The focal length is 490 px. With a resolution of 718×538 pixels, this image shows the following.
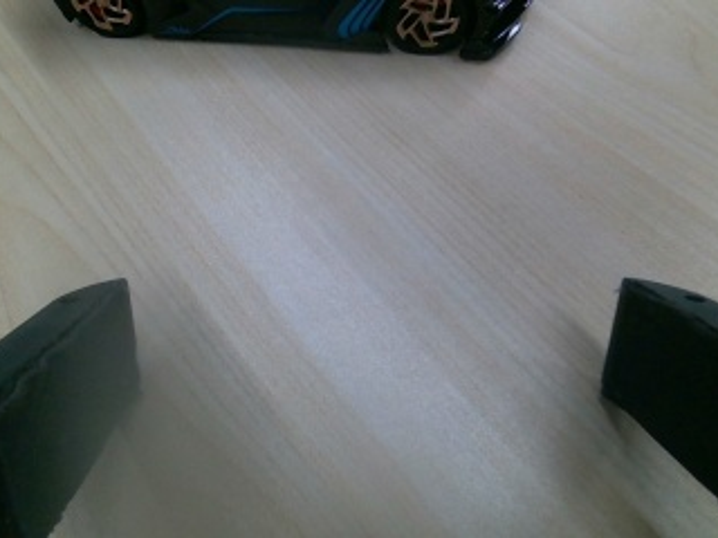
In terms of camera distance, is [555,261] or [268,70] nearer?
[555,261]

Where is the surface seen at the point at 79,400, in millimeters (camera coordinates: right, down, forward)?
(-39, 18, 65)

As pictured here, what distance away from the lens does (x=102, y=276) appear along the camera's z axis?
10.6cm

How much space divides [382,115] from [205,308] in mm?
69

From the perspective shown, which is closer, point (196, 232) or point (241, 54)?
point (196, 232)

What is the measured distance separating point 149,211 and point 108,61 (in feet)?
0.185

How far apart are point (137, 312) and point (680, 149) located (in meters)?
0.137

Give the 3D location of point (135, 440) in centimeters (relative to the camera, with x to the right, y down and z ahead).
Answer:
(-4.3, 3.3, 9.0)

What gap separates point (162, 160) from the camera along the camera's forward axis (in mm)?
121

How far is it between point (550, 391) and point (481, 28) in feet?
0.311

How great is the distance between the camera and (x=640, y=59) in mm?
143

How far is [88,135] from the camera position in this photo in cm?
12.3

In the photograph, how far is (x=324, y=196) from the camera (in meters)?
0.118

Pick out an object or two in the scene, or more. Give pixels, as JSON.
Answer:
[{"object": "car", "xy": [299, 16]}]

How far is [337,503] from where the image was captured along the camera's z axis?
87 mm

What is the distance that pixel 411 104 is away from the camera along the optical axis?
0.434ft

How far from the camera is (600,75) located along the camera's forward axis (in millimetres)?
140

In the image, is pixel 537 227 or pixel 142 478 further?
pixel 537 227
